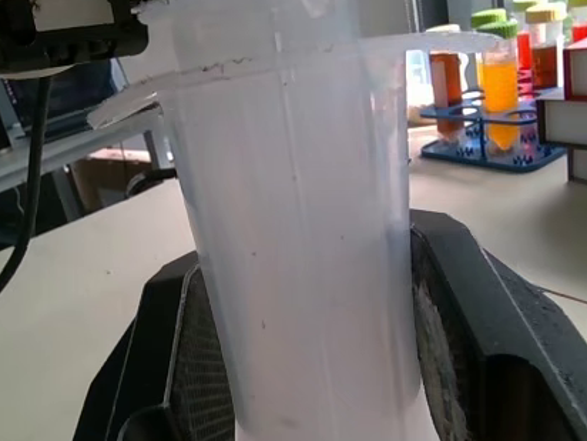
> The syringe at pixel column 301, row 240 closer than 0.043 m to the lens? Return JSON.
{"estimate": false}
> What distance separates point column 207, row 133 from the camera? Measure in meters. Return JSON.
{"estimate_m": 0.073}
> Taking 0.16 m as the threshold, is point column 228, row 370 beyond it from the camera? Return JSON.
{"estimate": false}
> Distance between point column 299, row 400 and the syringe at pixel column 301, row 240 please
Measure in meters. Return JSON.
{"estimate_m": 0.025}
